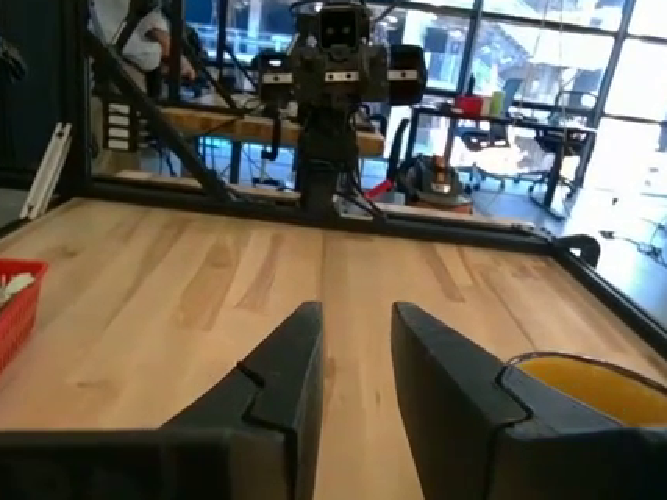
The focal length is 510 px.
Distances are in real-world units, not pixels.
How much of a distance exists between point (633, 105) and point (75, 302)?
182.31 inches

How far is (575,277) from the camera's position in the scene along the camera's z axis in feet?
2.303

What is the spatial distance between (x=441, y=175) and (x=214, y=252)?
2194 mm

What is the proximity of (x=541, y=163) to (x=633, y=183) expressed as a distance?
2.714ft

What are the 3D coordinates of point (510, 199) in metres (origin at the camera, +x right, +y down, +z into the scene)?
(1.392, -0.403, 4.062)

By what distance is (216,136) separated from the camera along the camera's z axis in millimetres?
1627

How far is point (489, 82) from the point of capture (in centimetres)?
410.0

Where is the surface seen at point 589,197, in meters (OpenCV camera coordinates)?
(2.124, -0.436, 4.267)

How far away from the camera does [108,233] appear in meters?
0.625

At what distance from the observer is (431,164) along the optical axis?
2676 millimetres

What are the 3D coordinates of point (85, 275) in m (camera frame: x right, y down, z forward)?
(-0.253, 0.026, 0.513)

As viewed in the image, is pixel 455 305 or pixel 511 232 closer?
pixel 455 305

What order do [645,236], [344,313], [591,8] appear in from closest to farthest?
[344,313]
[645,236]
[591,8]

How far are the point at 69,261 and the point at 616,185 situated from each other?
178.20 inches

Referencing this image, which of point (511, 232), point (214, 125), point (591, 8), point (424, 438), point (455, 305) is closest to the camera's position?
point (424, 438)

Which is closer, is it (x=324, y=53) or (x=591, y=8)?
(x=324, y=53)

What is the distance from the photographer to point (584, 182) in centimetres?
419.7

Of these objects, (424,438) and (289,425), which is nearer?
(289,425)

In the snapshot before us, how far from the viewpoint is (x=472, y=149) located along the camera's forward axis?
403.2cm

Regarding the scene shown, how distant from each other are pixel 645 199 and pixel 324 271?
4451 mm

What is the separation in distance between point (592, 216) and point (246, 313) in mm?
4037

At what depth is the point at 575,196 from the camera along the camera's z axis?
422.6 centimetres

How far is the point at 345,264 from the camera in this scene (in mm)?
638
